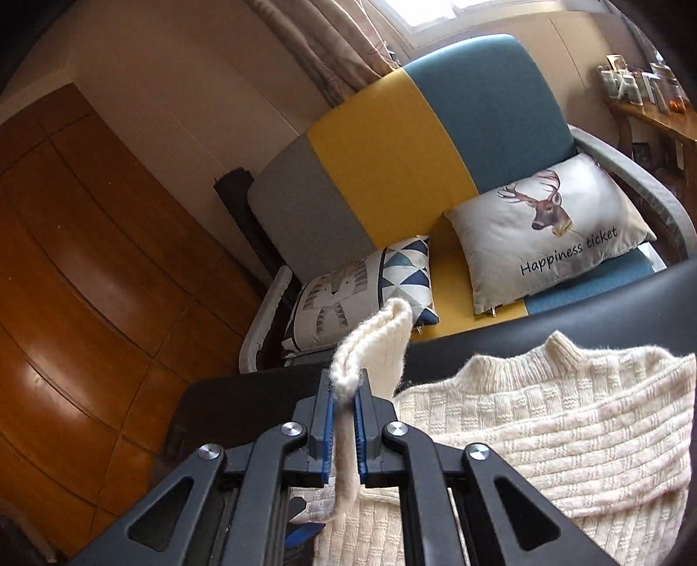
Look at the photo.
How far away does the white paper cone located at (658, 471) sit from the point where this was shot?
I don't see any white paper cone in this image.
distance the point at (488, 311) and the point at (543, 180)
about 375 mm
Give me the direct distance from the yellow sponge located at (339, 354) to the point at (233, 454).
I don't see the yellow sponge anywhere in the frame.
Can you measure the point at (245, 289) to the black worktop located at (566, 314)?
about 1524 mm
Find the cream sweater. Give the pixel, then the depth in millimeters.
(545, 440), 182 mm
